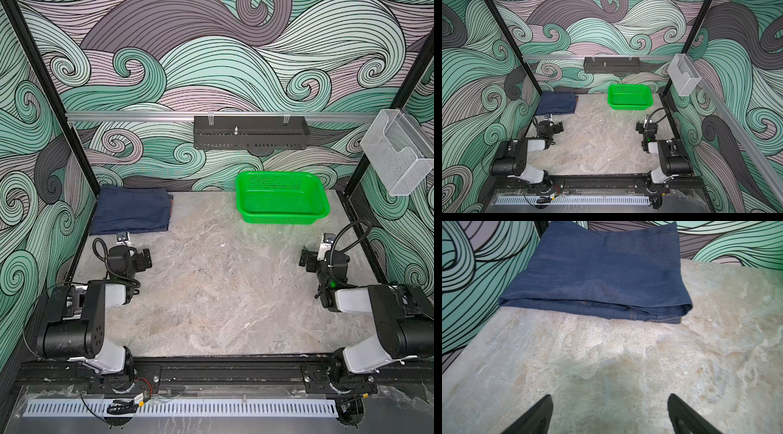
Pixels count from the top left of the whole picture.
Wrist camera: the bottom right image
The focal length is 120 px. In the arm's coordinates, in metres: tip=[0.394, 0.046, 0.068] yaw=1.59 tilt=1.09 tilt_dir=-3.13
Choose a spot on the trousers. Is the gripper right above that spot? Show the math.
Trousers: at (599, 272)
Going straight down, the gripper lands at: (608, 407)
Gap right in the picture ≈ -0.021 m
Gap up in the picture ≈ 0.228 m
Picture right, in the arm's axes = (cos(yaw), sin(yaw)) = (cos(1.59), sin(1.59)) = (-0.019, 1.000)
Picture up, in the arm's axes = (-sin(yaw), cos(yaw)) = (-1.000, -0.019)
Move = gap right × picture right + gap up × picture up = -0.021 × (-0.019, 1.000) + 0.228 × (-1.000, -0.019) = (-0.228, -0.025) m
Target = tip + move = (0.394, 0.046) + (-0.228, -0.025) = (0.166, 0.021) m
Distance to move = √((-0.228)² + (-0.025)²) = 0.229 m
Lined up (within 0.02 m)? 0.229 ≥ 0.02, so no
